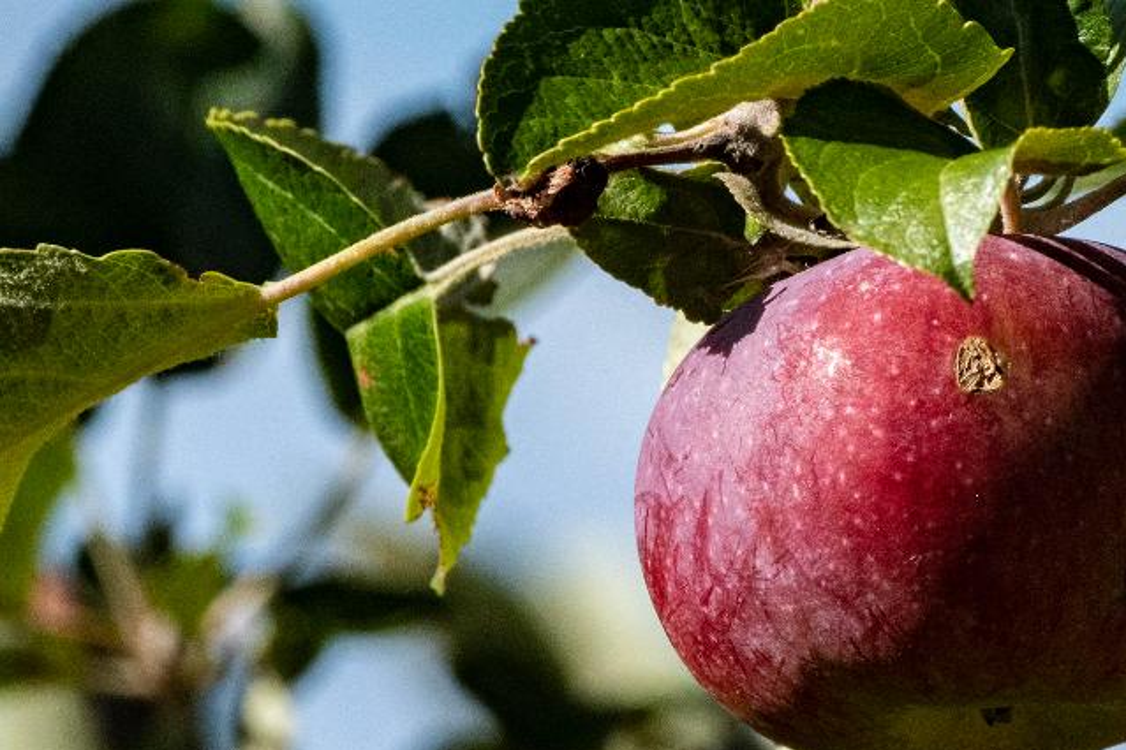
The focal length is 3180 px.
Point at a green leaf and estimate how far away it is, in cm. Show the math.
Pixel: (920, 175)
Endpoints: (790, 157), (1118, 161)
Apparent span = sqrt((1118 - 790)**2 + (161 - 157)**2) = 328 px
True span ~ 3.5 cm
Distance from the camera = focal length * true span / apparent span = 3180 * 3.5 / 328 = 33.9 cm
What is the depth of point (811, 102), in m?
0.36
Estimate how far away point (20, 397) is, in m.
0.39
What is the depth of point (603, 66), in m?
0.37
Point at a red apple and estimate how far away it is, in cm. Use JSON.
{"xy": [957, 506], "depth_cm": 35.4}
